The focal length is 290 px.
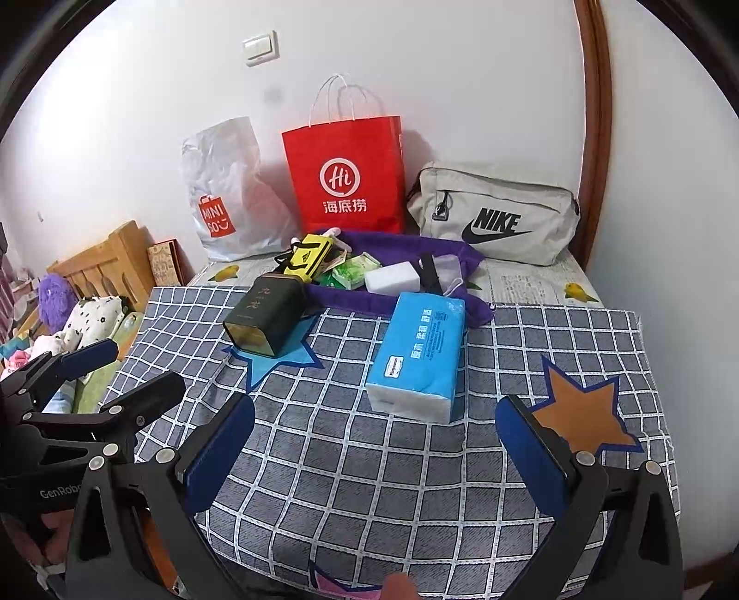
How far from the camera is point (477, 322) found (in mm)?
396

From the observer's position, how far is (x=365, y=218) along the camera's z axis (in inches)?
22.88

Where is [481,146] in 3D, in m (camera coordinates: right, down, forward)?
(0.250, -0.395, 0.553)

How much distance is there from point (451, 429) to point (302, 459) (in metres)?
0.16

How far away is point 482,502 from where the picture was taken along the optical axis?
209mm

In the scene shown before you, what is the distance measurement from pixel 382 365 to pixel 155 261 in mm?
1009

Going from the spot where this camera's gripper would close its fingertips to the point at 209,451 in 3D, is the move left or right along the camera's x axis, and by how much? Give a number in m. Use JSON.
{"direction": "left", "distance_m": 0.053}

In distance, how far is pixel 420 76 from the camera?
1.521ft

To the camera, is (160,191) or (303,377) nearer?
(303,377)

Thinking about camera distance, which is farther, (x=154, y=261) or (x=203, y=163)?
(x=154, y=261)

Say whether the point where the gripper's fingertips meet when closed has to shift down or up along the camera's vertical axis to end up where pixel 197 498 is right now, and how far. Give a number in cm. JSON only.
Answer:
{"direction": "down", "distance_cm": 1.7}

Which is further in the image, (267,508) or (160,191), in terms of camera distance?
(160,191)

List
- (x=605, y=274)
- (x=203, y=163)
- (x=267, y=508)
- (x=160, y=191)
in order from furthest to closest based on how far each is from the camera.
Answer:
(x=160, y=191) → (x=605, y=274) → (x=203, y=163) → (x=267, y=508)

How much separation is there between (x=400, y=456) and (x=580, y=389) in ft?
0.81

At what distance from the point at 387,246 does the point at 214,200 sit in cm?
38.6

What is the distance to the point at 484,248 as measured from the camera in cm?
52.1

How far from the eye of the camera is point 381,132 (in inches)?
17.99

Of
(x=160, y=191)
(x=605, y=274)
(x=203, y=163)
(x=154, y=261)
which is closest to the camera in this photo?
(x=203, y=163)

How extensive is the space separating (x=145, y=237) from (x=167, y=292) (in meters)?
0.54

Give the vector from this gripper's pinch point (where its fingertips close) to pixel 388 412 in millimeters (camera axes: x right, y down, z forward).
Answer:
(13, 74, 177)

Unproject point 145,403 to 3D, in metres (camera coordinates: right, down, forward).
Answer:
(-0.106, 0.041, 0.094)

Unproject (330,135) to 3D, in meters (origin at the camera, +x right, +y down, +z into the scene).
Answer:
(-0.088, -0.348, 0.473)

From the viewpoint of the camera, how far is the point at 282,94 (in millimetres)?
510

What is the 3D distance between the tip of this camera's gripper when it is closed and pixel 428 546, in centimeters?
18.1

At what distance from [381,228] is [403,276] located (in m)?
0.19

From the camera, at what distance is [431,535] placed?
0.19 meters

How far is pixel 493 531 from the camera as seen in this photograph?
0.19 m
